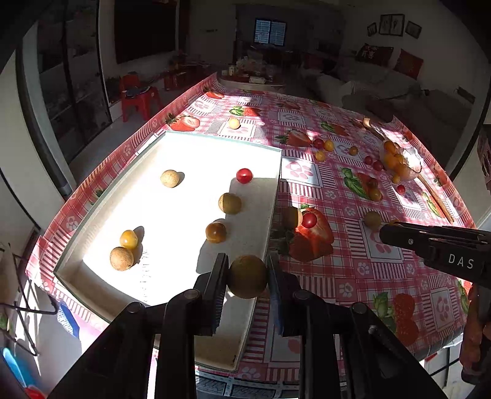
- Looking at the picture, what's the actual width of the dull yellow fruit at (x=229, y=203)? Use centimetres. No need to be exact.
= 3
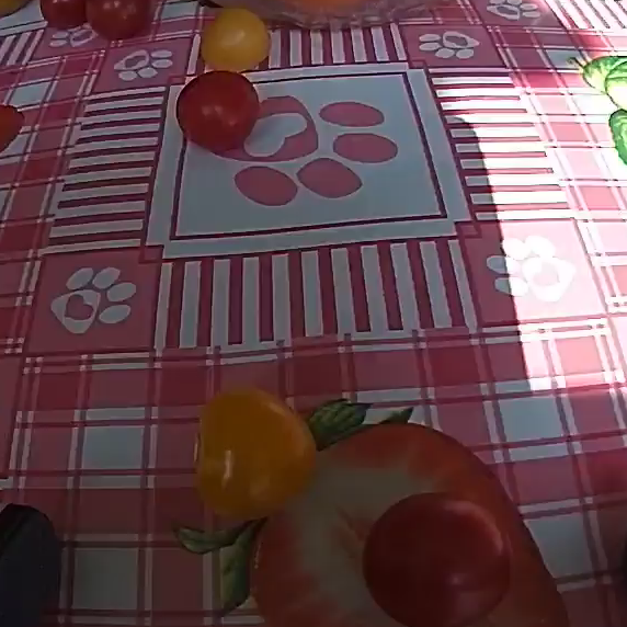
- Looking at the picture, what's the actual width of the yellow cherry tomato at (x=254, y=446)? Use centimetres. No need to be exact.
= 2
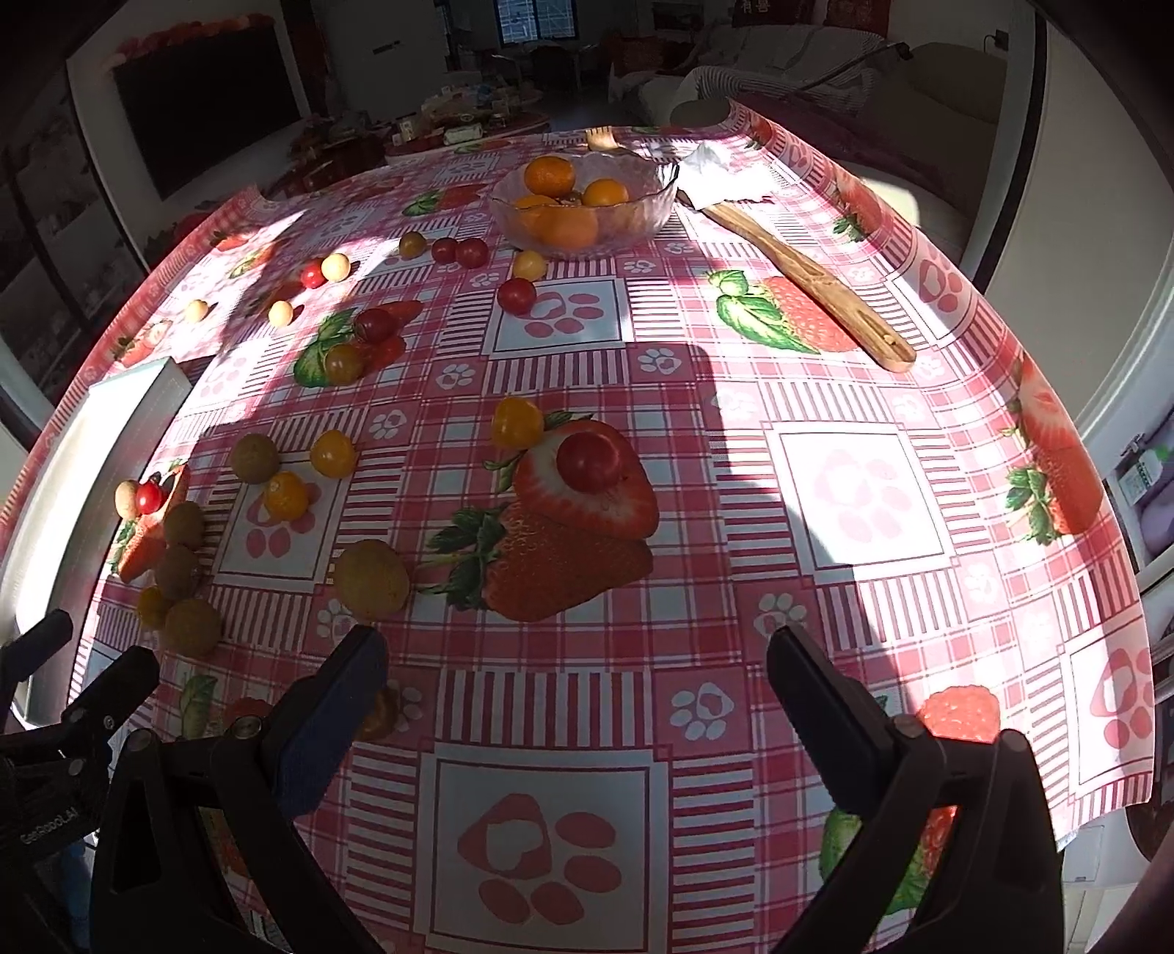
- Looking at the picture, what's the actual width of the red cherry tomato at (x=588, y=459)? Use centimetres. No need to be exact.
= 2
